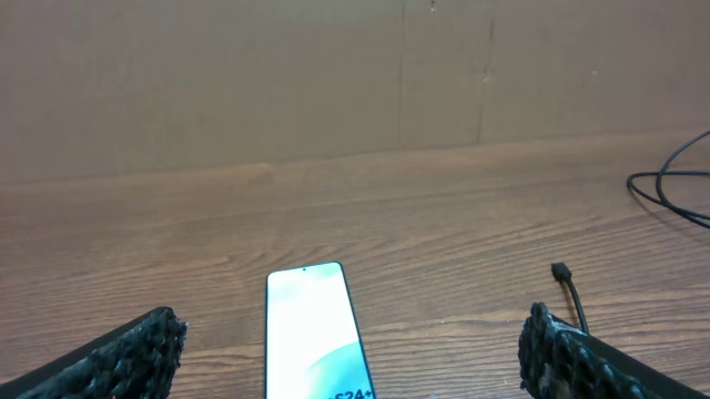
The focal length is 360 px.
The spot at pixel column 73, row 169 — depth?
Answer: 58.1 centimeters
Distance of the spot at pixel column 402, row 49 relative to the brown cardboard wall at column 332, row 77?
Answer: 11.6 centimeters
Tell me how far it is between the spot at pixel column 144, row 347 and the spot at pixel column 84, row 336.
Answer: 30.2 centimeters
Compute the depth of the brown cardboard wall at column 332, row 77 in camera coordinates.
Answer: 56.5 centimeters
